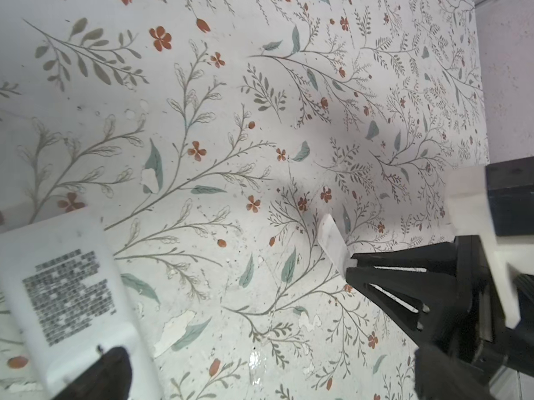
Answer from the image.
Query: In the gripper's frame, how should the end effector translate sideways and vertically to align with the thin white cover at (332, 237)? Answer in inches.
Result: 2.0 inches to the right; 2.2 inches down.
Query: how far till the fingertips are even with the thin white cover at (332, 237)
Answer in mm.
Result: 147 millimetres.
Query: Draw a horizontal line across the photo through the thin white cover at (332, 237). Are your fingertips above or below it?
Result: Below.
